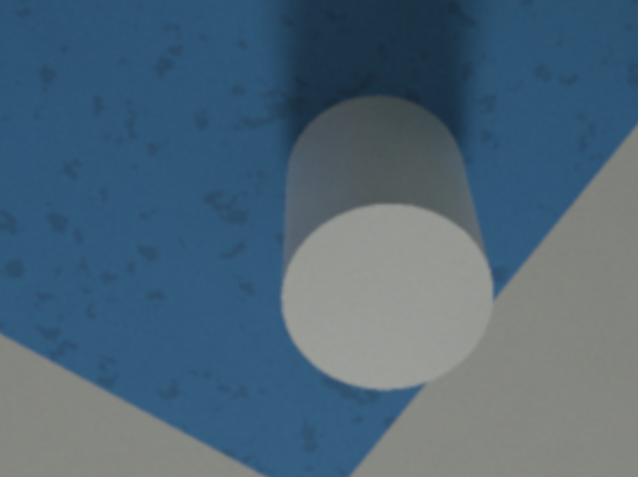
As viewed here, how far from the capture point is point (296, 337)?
20.1 cm

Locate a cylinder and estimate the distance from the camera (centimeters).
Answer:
(382, 246), 19.4 centimeters

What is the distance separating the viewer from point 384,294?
197mm

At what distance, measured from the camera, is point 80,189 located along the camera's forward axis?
237 mm

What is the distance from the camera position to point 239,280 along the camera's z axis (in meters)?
0.245

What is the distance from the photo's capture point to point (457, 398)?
0.257 meters

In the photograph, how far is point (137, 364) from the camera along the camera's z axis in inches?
9.95

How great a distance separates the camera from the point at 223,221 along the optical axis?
0.240 meters
